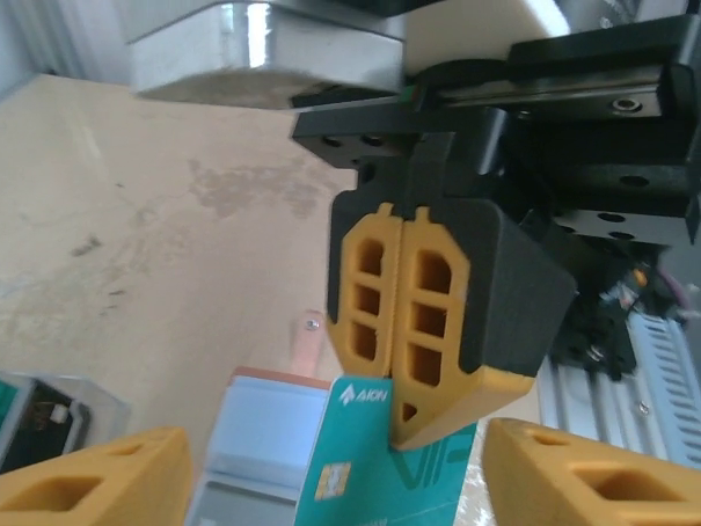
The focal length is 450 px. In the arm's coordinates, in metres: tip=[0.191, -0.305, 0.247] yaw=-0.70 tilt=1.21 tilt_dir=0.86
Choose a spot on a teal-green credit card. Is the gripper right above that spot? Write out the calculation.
Teal-green credit card: at (373, 492)
Going straight down, the gripper lands at: (329, 468)
Gap right in the picture ≈ 0.013 m
Gap up in the picture ≈ 0.002 m
Picture right, in the arm's axes = (cos(yaw), sin(yaw)) = (cos(-0.70), sin(-0.70)) = (0.765, -0.644)
Picture up, in the arm's axes = (-sin(yaw), cos(yaw)) = (0.644, 0.765)
Move = gap right × picture right + gap up × picture up = 0.013 × (0.765, -0.644) + 0.002 × (0.644, 0.765) = (0.011, -0.007) m
Goal = tip + move = (0.191, -0.305) + (0.011, -0.007) = (0.202, -0.312) m
Distance to move = √(0.011² + (-0.007)²) = 0.013 m
Lined up (within 0.02 m)? 0.013 < 0.02, so yes
